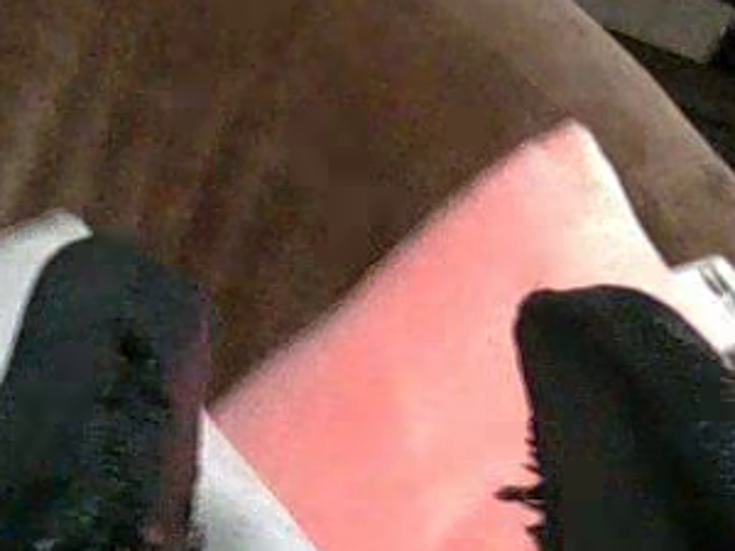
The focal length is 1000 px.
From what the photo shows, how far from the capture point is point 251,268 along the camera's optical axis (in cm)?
41.0

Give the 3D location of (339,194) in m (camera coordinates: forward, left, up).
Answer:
(0.403, 0.012, 0.033)

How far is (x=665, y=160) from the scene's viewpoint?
421 mm

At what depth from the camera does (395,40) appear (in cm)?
40.8

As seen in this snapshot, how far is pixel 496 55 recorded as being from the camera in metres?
0.414

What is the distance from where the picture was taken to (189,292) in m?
0.083

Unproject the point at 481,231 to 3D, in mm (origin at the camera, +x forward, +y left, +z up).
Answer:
(300, -34, 13)

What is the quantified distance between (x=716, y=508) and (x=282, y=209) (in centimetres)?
34.6

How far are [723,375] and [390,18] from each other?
35.2cm

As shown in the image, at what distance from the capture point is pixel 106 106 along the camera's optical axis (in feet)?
1.335

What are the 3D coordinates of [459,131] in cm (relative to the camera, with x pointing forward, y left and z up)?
(40.0, -3.7, 5.8)

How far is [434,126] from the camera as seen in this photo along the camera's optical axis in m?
0.401

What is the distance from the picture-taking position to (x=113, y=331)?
7.1cm

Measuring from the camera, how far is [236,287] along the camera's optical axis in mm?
413

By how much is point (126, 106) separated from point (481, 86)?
0.147 m

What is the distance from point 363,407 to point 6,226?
0.232 m

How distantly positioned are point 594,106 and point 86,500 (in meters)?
0.386

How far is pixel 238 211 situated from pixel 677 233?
174mm
